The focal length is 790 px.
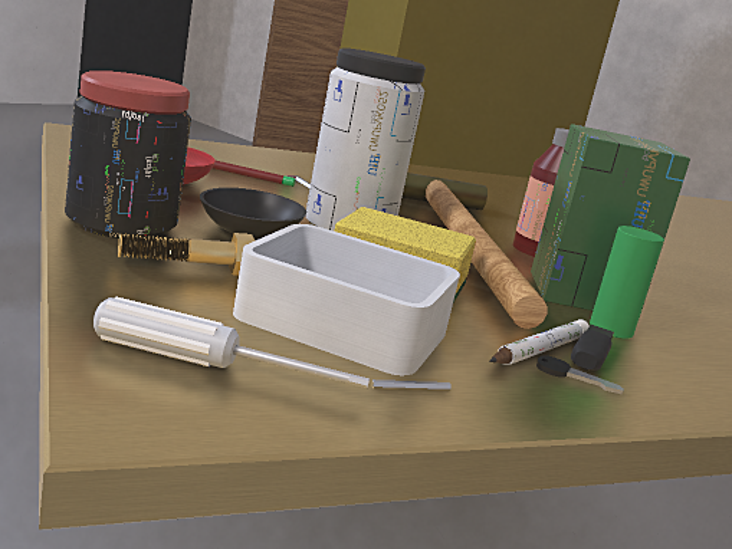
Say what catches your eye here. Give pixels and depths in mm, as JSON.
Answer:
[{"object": "marker", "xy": [540, 342], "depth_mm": 495}, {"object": "box", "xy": [600, 204], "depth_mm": 575}, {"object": "tray", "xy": [341, 305], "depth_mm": 436}]

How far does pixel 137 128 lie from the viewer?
0.521 m

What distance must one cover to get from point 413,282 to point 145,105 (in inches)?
8.39

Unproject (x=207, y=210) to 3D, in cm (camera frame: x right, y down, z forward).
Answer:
(-12.0, -4.9, 59.4)

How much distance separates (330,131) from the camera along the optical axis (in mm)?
630

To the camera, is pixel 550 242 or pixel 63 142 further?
pixel 63 142

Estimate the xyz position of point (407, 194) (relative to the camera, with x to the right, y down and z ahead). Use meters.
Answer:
(0.044, -0.084, 0.821)

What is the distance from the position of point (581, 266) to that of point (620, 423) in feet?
0.594

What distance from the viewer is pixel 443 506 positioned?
4.544ft

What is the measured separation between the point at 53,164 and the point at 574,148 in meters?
0.445

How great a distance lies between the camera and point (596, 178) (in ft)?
1.866

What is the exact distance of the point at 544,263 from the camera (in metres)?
0.623

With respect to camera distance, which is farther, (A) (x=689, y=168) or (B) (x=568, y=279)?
(A) (x=689, y=168)

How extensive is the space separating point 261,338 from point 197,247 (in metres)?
0.101

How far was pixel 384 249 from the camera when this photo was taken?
0.509m

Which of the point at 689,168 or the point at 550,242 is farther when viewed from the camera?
the point at 689,168

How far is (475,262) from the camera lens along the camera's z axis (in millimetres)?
626

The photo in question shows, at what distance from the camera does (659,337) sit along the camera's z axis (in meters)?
0.578
